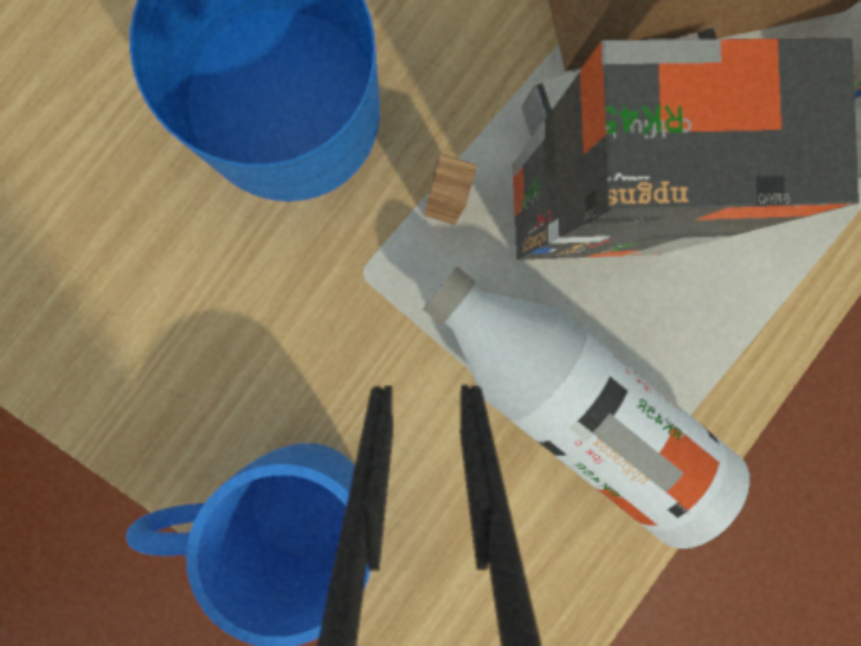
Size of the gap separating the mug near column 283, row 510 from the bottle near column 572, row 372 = 7.8 centimetres
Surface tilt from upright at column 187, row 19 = 0 deg
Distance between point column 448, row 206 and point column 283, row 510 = 19.8 centimetres
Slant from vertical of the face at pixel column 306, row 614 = 1 deg
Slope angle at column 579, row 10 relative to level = 90 deg
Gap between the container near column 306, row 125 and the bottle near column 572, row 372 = 8.1 centimetres
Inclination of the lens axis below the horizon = 86 deg
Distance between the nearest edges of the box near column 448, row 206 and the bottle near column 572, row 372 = 2.8 centimetres
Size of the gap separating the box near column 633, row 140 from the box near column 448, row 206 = 3.0 centimetres
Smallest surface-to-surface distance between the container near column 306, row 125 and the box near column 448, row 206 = 4.1 centimetres
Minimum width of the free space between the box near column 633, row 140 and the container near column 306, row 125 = 8.2 centimetres
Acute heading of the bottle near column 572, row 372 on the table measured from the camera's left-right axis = 39 deg
